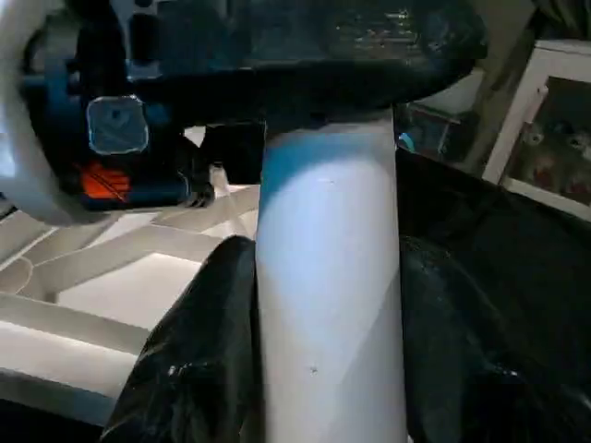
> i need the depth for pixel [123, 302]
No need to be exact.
Around 11 in.
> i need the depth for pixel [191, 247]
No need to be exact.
Around 13 in.
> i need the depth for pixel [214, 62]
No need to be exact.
Around 3 in.
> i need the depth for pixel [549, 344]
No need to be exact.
Around 11 in.
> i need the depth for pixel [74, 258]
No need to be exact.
Around 12 in.
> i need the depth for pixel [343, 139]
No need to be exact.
Around 3 in.
